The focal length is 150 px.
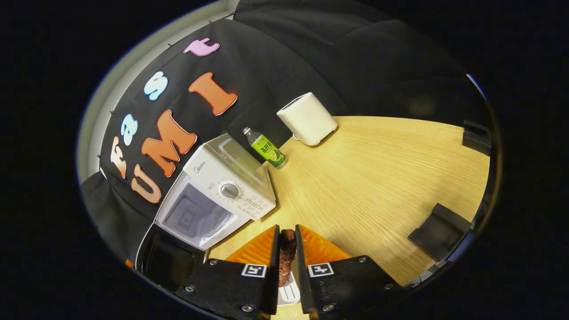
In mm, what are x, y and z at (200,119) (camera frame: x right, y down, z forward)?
(-476, -275, 653)

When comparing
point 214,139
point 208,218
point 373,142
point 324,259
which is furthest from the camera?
point 208,218

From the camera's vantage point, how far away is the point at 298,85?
0.72 meters

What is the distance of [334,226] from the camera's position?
0.677 feet

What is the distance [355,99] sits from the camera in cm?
72.2

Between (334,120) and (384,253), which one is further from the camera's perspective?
(334,120)

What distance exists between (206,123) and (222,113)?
116 millimetres

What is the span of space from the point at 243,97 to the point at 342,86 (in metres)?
0.59

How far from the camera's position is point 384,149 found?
243 millimetres

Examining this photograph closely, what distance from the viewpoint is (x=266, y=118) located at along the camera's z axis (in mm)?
750

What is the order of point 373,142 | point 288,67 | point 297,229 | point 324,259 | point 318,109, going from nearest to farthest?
point 324,259 < point 297,229 < point 373,142 < point 318,109 < point 288,67

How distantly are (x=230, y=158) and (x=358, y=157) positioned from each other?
0.31 m

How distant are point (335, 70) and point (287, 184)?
2.492 ft

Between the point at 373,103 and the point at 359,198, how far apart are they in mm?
731

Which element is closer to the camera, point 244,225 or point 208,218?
point 244,225

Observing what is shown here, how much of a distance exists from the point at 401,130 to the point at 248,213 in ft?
1.42

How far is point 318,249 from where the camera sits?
8.8 cm

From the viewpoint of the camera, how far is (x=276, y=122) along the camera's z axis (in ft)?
2.52

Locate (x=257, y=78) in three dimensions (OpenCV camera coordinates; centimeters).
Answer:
(-16.3, -54.2, 65.7)

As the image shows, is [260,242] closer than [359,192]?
Yes

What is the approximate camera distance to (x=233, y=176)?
292mm

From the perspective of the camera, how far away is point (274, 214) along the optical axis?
1.133 feet

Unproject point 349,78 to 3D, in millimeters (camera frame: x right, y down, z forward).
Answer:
(354, -539, 606)
